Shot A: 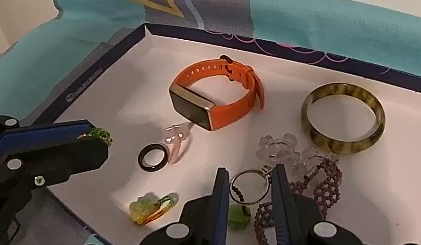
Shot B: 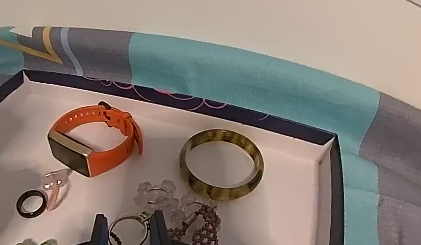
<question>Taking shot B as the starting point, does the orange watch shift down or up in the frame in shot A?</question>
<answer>Up</answer>
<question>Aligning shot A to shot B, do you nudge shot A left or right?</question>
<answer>Left</answer>
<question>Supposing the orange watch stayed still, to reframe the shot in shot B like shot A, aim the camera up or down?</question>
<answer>Down</answer>
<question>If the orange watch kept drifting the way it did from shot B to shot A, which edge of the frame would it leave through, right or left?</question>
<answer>Right</answer>
